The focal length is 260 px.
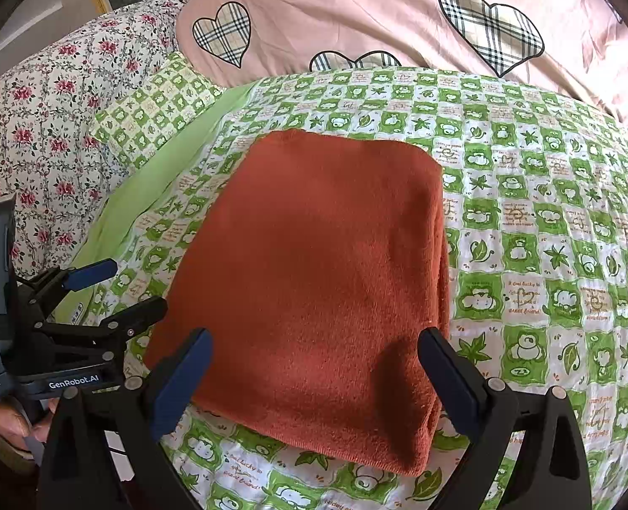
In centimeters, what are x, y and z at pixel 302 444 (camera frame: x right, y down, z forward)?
(-0.7, 11.4, 12.5)

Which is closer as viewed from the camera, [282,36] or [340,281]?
[340,281]

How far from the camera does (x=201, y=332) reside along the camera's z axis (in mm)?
100

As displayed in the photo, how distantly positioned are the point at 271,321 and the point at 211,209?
145 mm

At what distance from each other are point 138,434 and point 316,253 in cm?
16.1

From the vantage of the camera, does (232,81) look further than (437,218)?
Yes

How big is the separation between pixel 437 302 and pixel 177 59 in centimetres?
84.3

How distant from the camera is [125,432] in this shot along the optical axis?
0.137 feet

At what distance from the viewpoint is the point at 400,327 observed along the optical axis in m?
0.143

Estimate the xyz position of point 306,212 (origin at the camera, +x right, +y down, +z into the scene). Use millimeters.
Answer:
(-6, -36, 218)

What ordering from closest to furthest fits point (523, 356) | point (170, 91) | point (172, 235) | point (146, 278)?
point (523, 356)
point (146, 278)
point (172, 235)
point (170, 91)

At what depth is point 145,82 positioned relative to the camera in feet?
1.539

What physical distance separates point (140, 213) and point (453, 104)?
553 millimetres

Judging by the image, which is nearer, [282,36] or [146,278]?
[146,278]

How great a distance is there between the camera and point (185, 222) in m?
0.324

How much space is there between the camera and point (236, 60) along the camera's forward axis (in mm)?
500

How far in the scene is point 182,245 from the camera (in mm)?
299

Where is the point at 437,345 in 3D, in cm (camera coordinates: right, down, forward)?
(5.0, 3.7, 9.1)

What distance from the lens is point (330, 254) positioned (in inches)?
7.29

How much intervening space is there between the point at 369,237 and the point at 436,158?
0.574 ft

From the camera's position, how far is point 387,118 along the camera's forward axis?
319 mm

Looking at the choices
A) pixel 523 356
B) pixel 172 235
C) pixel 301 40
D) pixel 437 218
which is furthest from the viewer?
pixel 301 40

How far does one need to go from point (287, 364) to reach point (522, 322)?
0.561ft
